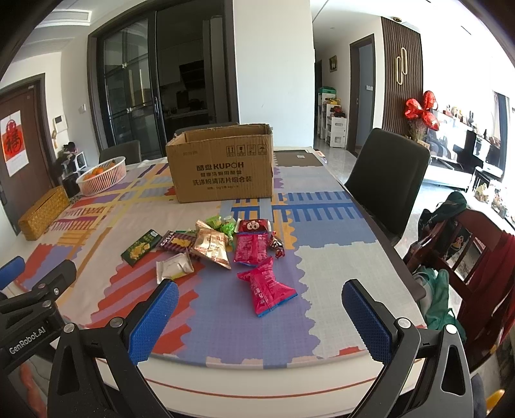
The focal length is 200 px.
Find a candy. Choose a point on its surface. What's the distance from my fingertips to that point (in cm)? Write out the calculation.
Where the fingertips would meet: pixel (262, 276), depth ≈ 12.9 cm
Candy: pixel (269, 294), depth ≈ 23.4 cm
Ahead = object depth - fingertip depth = 23.4 - 12.9 = 10.5 cm
Right of the fingertips ≈ 1.0 cm
Down from the fingertips ≈ 5.3 cm
Straight-line distance = sqrt(ahead^2 + right^2 + down^2) = sqrt(10.5^2 + 1.0^2 + 5.3^2) = 11.8 cm
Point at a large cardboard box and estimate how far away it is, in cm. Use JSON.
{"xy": [226, 163], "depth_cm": 40.0}
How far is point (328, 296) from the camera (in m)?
0.244
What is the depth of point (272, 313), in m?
0.229
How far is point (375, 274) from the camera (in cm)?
26.4
